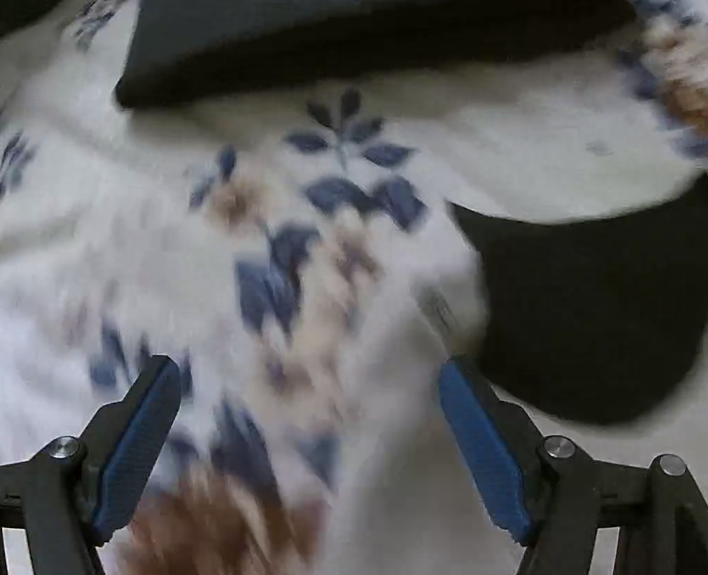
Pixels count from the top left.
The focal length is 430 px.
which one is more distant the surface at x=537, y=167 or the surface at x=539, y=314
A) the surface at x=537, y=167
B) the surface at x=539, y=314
A
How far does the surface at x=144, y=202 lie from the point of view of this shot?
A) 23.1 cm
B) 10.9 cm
A
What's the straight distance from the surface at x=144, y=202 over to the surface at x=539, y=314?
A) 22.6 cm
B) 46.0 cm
A
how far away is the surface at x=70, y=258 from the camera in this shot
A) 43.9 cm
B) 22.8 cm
B
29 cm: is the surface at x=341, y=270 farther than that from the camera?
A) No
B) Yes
A
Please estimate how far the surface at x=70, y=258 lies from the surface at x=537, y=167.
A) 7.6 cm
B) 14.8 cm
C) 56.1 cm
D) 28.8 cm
D
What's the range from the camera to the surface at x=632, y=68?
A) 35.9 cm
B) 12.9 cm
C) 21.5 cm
C
